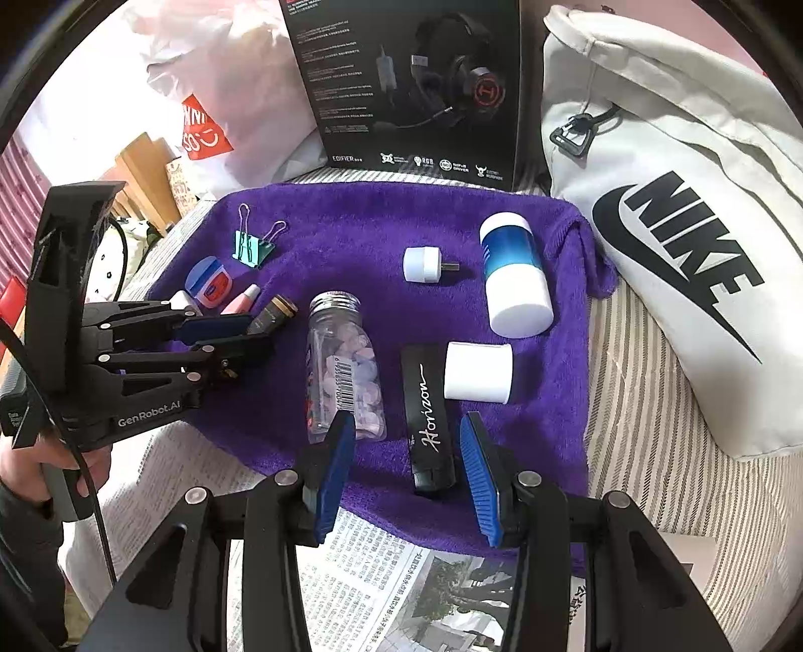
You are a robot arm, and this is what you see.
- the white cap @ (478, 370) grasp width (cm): 3
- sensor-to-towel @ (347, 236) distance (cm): 24
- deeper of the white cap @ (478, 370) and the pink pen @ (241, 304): pink pen
